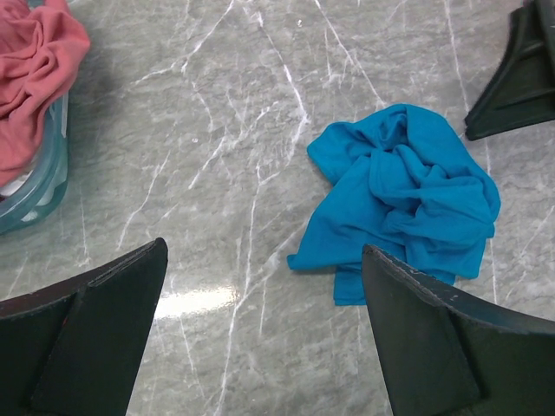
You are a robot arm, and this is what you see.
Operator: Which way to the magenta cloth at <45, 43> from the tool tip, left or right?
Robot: left
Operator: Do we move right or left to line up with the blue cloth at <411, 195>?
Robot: right
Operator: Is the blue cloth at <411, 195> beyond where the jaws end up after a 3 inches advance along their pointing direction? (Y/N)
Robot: Y.
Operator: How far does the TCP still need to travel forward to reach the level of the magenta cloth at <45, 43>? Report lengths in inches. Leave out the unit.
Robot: 10.3
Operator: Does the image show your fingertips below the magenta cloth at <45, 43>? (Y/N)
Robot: Y.
